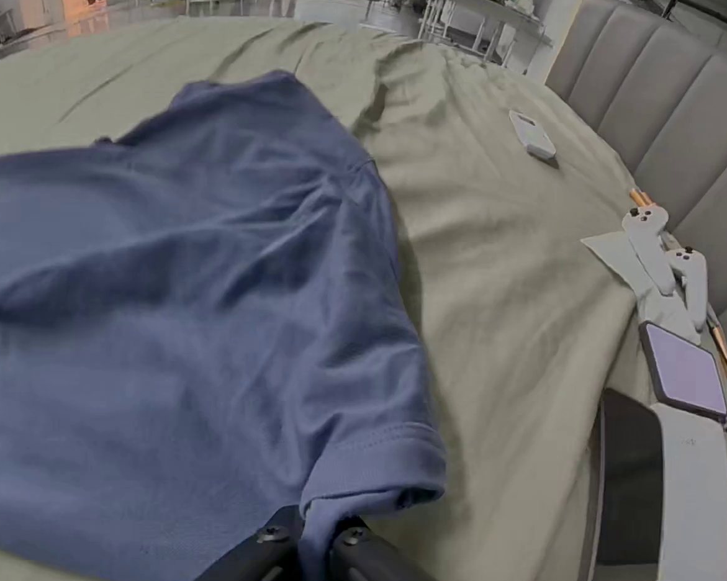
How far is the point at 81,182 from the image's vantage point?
19.5cm

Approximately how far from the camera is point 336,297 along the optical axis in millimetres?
154

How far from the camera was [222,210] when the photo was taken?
0.202m

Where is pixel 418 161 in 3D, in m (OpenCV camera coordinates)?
(0.051, -0.119, 0.312)

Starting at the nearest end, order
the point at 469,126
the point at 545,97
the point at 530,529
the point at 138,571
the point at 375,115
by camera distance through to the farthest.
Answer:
the point at 138,571 < the point at 530,529 < the point at 375,115 < the point at 469,126 < the point at 545,97

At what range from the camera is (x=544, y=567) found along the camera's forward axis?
123 millimetres

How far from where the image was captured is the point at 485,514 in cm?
13.6

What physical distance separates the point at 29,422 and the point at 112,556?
0.243 ft

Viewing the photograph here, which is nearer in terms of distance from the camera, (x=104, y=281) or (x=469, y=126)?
(x=104, y=281)

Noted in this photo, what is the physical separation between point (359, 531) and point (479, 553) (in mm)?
88

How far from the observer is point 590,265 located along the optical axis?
29.0 cm

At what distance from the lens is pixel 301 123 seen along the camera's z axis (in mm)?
274

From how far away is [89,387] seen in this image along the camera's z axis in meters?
0.122

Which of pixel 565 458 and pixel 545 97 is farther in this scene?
pixel 545 97

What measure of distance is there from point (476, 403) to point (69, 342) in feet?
0.700

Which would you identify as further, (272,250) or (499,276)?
(499,276)

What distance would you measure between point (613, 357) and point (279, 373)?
0.236 meters

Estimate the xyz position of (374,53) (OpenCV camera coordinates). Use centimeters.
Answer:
(3.3, -43.2, 55.9)

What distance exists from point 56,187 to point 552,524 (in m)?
0.384

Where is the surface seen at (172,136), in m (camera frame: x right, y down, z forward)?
(-0.143, -0.129, 0.237)

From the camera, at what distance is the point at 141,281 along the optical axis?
0.514 ft

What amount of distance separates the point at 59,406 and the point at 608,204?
0.581 metres

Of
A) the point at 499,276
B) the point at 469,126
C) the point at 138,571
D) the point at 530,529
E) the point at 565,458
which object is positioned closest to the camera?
the point at 138,571
